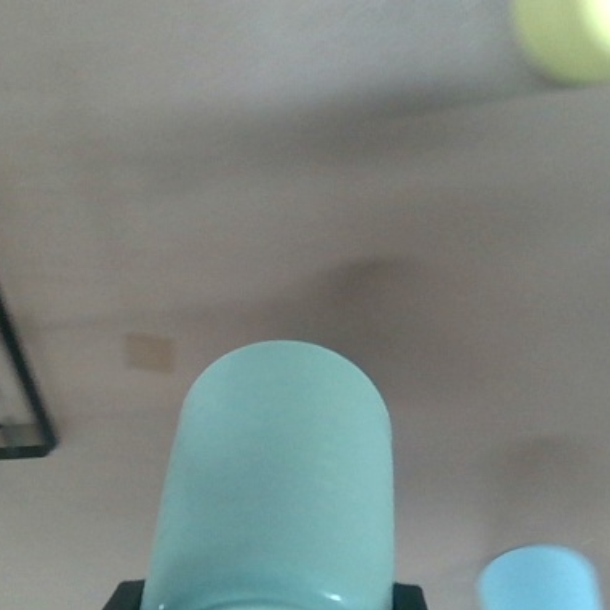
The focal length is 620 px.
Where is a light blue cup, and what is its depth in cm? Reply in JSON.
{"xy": [267, 609], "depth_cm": 12.1}
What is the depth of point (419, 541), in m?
0.418
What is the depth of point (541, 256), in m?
0.317
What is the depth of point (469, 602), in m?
0.440
